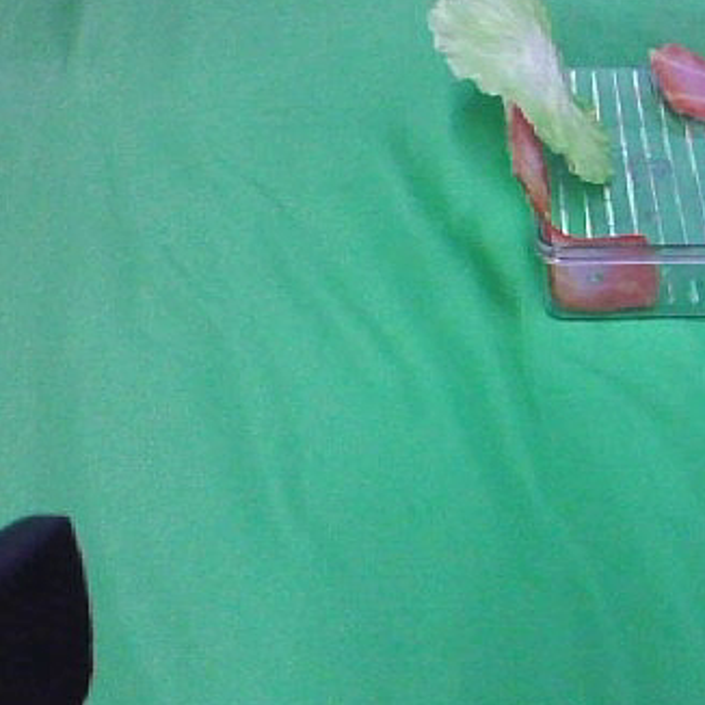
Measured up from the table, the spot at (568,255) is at thirty-nine millimetres.
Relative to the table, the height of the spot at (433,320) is zero millimetres.
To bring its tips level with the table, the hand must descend two hundred forty-five millimetres.
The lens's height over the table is three hundred fifty-eight millimetres.
